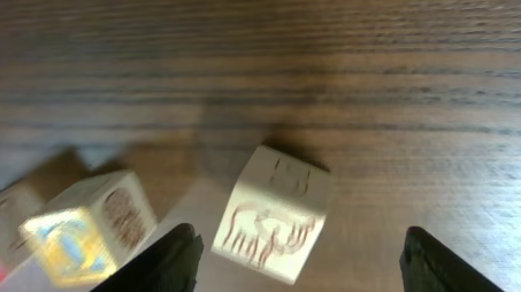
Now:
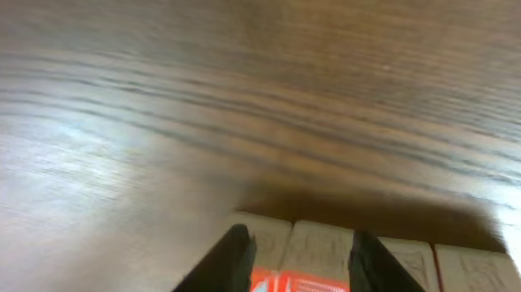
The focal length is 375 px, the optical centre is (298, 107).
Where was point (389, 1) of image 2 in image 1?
out of view
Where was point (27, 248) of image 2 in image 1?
out of view
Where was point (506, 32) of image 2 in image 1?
out of view
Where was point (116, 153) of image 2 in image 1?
out of view
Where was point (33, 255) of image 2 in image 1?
out of view
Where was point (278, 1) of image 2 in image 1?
out of view
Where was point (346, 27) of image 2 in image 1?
out of view
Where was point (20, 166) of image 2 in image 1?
out of view
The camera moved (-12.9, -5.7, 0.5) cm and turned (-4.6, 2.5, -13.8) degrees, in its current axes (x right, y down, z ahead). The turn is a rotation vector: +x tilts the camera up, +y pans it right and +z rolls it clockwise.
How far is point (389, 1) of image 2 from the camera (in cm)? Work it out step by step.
Same point in image 1: out of view, so can't triangulate
Estimated depth ≈ 12.2 cm
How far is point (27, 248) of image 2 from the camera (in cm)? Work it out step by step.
Same point in image 1: out of view, so can't triangulate
Estimated depth ≈ 20.3 cm
